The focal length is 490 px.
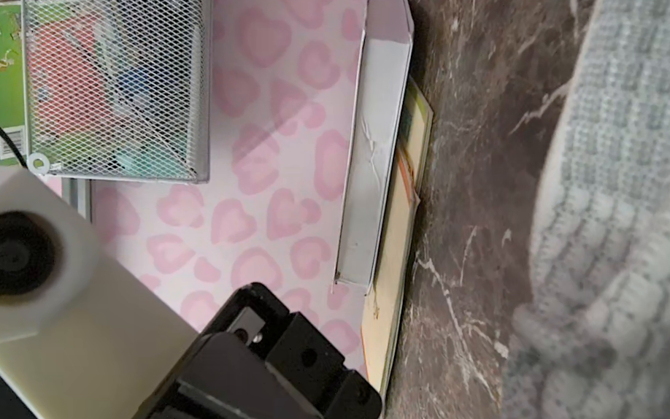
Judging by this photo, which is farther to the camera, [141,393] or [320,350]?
[320,350]

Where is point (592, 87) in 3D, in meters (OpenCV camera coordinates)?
(0.057, -0.024, 0.106)

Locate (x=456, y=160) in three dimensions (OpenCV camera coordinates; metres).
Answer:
(0.082, -0.029, 0.324)

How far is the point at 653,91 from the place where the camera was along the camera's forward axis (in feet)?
0.295

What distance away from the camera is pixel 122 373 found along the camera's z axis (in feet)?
0.473

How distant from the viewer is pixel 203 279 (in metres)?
0.709

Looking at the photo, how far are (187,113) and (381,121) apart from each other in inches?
9.79

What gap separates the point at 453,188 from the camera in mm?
325

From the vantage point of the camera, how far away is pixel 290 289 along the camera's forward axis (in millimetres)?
718

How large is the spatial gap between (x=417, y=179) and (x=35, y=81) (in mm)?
451

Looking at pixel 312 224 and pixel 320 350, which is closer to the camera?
pixel 320 350

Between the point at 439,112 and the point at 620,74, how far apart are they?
0.914ft

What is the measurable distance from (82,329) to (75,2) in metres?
0.534

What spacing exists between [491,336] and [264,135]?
1.660ft

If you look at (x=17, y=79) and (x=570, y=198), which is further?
(x=17, y=79)

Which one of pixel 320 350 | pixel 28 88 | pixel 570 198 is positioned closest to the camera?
pixel 570 198

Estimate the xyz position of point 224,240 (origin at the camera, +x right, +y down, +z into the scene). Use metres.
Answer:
(-0.154, 0.044, 0.705)

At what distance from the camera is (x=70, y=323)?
0.134 metres

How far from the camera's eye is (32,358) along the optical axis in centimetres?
12.8

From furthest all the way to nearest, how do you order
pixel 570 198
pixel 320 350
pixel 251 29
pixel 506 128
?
pixel 251 29 > pixel 506 128 > pixel 320 350 > pixel 570 198

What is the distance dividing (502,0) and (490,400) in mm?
196

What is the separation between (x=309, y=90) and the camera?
69.0cm

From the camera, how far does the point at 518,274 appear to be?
0.720ft
